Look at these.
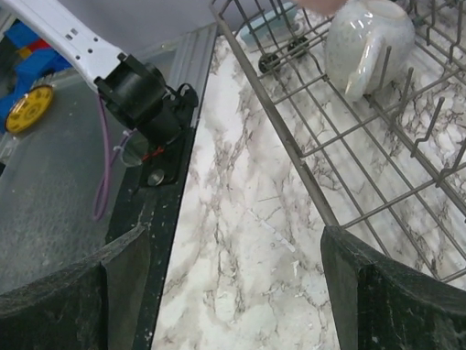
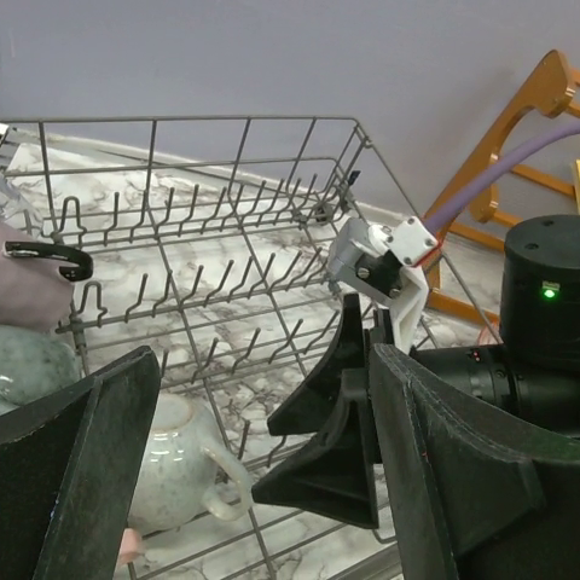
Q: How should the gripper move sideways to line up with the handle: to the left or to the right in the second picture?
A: left
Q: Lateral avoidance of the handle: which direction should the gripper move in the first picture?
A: left
